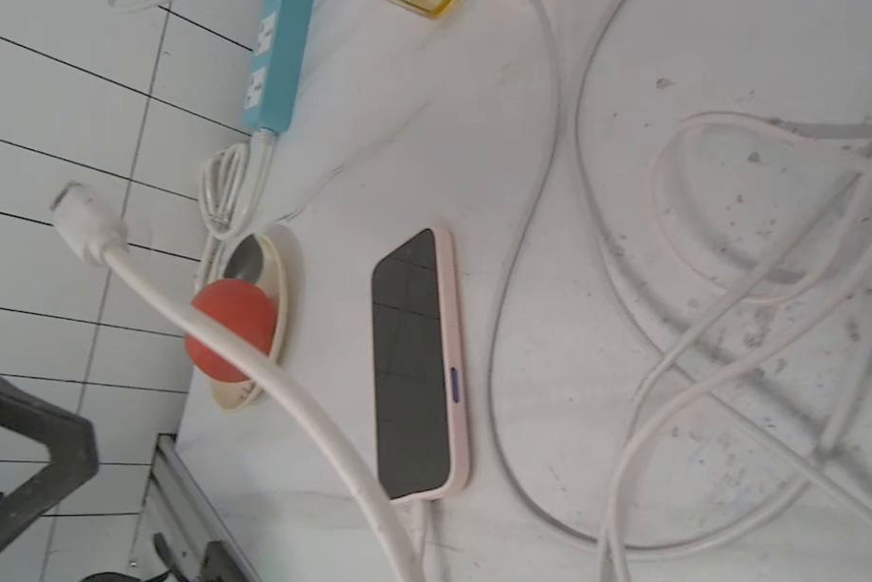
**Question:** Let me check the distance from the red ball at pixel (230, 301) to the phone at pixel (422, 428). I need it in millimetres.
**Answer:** 237 mm

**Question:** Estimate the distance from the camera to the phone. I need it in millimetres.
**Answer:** 373 mm

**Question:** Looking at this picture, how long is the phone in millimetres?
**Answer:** 149 mm

